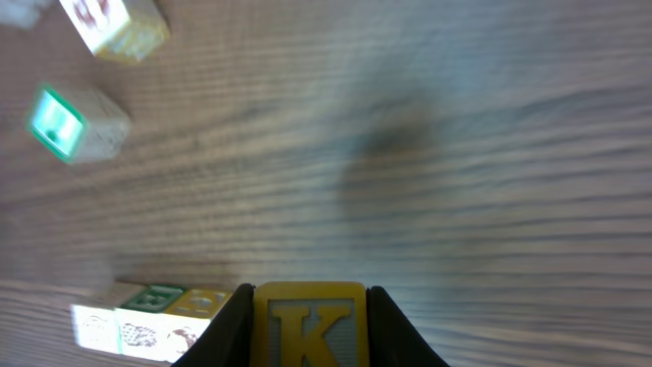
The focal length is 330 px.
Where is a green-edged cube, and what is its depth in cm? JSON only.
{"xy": [77, 122], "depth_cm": 17.0}
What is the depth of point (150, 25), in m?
0.165
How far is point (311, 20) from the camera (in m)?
0.163
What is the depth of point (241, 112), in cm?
18.1
